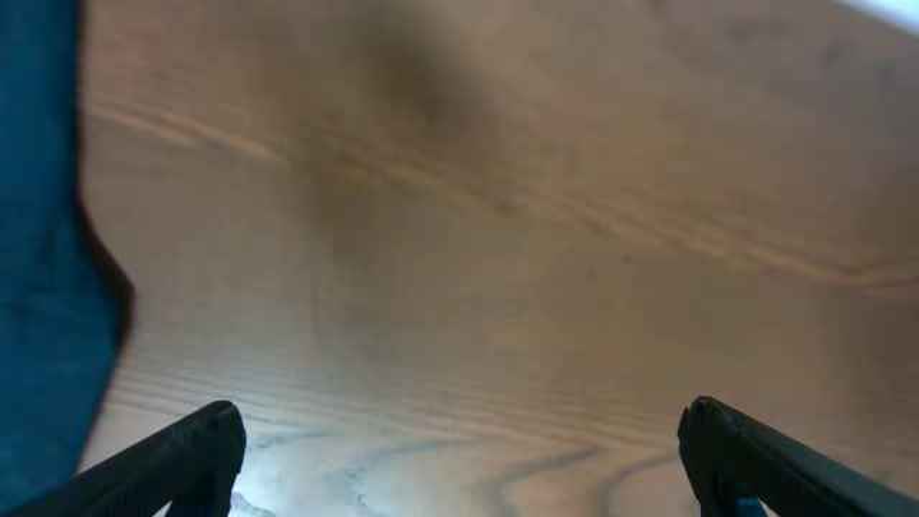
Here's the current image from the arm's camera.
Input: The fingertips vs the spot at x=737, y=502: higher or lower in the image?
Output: In the image, the fingertips appear higher than the spot at x=737, y=502.
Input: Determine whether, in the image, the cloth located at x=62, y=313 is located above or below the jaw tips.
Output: The cloth located at x=62, y=313 appears above the jaw tips in the image.
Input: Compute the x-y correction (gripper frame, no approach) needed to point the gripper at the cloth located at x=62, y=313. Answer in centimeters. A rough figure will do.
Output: In the gripper's own frame, pointing the fingers straight at the cloth located at x=62, y=313 calls for a shift of 23 cm left and 8 cm down.
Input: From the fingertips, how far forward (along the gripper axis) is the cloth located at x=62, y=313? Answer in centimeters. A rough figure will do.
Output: 16 cm in the pointing direction.
